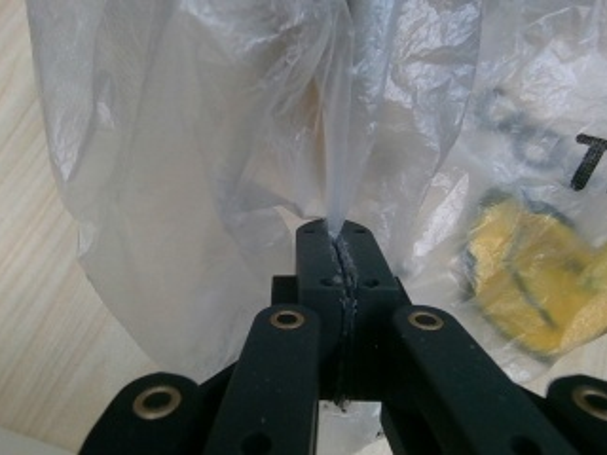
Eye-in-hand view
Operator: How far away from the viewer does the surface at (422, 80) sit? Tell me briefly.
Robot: Roughly 16.9cm.
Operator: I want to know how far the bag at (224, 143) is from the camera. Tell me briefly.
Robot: Estimated at 18.3cm.
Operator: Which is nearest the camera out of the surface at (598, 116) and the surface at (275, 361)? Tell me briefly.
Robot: The nearer one is the surface at (275, 361).
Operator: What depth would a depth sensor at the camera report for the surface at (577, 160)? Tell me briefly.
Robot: The camera is 22.5cm from the surface at (577, 160).
